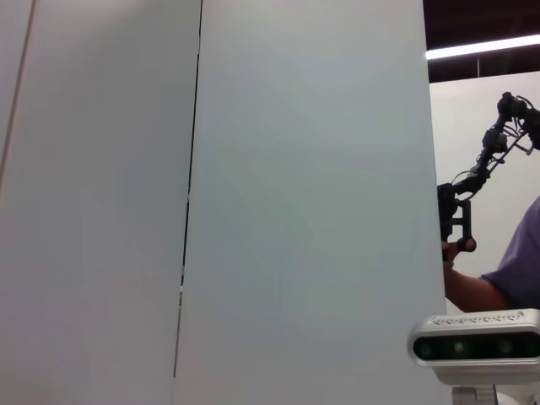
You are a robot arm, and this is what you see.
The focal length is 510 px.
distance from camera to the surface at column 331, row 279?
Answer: 30.4 inches.
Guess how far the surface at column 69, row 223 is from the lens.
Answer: 21.2 inches.
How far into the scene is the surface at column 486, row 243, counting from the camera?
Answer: 124.5 inches.
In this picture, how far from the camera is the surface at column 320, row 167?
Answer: 32.5 inches.
